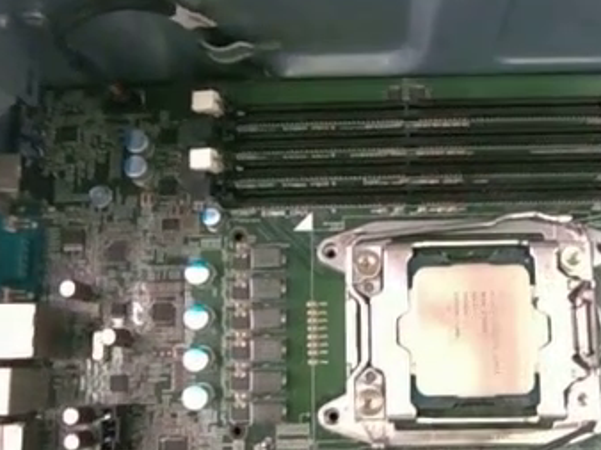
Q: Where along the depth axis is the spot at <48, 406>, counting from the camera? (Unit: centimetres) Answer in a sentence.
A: From where the picture was taken, the spot at <48, 406> is about 24.2 centimeters away.
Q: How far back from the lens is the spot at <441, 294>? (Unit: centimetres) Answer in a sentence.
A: The scene depth at the spot at <441, 294> is 23.0 centimeters.
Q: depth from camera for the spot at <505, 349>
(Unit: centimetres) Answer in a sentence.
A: The camera sees the spot at <505, 349> at a depth of 22.4 centimeters.
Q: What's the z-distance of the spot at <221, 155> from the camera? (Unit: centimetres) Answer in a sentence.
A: The z-distance from the camera to the spot at <221, 155> is 24.1 centimeters.
